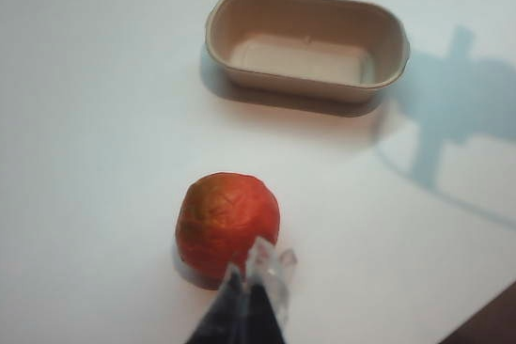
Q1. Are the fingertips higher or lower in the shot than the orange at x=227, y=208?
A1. lower

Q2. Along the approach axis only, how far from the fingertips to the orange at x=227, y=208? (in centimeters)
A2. 15.2

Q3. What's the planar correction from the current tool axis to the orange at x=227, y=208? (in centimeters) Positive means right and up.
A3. (-3.0, -10.7)

